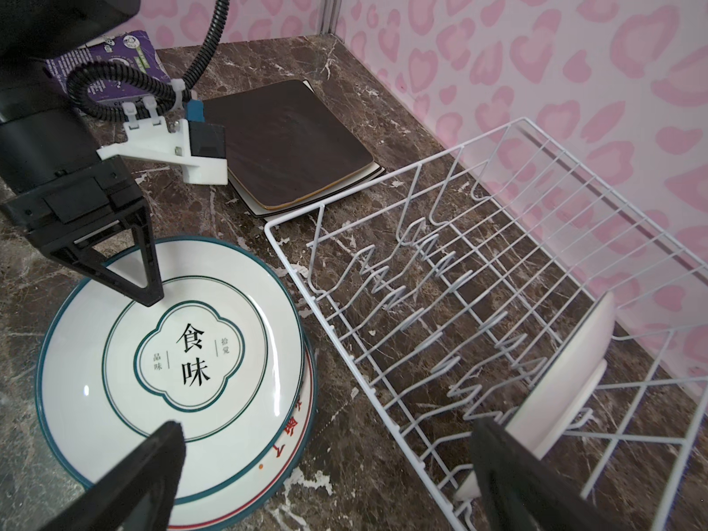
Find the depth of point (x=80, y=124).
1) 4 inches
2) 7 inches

2

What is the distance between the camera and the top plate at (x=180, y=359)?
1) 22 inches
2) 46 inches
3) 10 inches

3

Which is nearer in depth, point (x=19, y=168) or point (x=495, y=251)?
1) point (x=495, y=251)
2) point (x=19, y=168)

2

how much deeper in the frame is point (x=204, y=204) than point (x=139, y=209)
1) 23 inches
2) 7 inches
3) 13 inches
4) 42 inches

2

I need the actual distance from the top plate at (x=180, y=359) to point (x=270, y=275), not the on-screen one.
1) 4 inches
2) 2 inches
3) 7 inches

1

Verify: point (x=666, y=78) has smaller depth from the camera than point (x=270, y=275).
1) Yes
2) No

2

